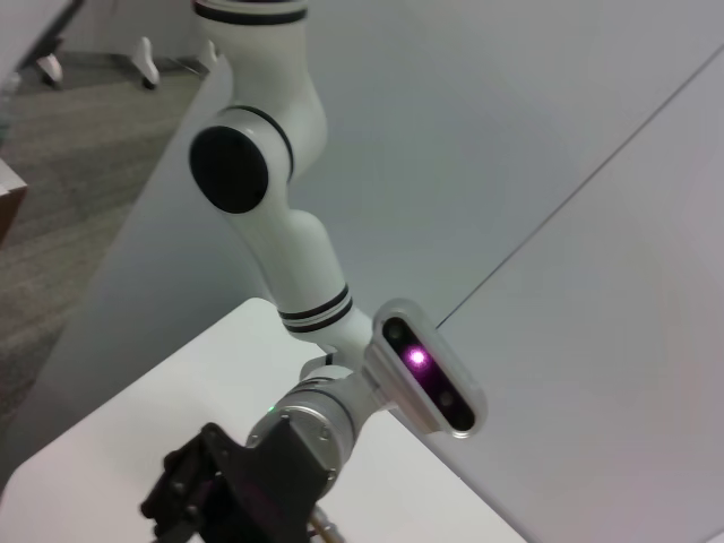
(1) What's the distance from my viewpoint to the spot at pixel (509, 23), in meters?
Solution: 0.670 m.
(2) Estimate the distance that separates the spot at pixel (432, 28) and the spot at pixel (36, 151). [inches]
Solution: 58.9 in.
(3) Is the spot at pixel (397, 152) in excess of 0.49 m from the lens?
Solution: Yes.
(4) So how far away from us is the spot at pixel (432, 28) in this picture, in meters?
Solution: 0.695 m.
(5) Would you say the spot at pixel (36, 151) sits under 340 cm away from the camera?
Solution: Yes.
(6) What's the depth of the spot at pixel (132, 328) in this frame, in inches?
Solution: 38.9 in.
